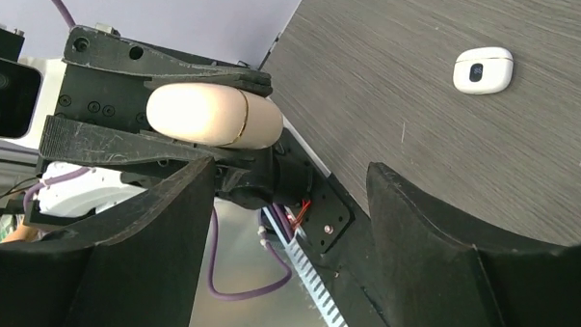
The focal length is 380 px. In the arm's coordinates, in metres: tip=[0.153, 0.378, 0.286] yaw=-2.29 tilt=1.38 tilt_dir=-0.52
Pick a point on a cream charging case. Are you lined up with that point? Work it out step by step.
Cream charging case: at (484, 68)
Where the gripper would land if lowered straight down: (523, 236)
Error right in the image ≈ 0.010 m (measured parallel to the ground, though from here the point appears left of the landing spot)
Error up in the image ≈ 0.148 m
Image right, in the arm's axes = (cos(yaw), sin(yaw)) = (cos(-2.29), sin(-2.29)) = (-0.659, -0.752)
Image up, in the arm's axes = (-sin(yaw), cos(yaw)) = (0.752, -0.659)
Move = error right · image right + error up · image up = 0.010 · (-0.659, -0.752) + 0.148 · (0.752, -0.659) = (0.105, -0.105) m
Goal = tip + move = (0.153, 0.378) + (0.105, -0.105) = (0.258, 0.273) m
Length of the move = √(0.105² + (-0.105)²) = 0.148 m
Lined up (within 0.02 m)? 0.148 ≥ 0.02, so no
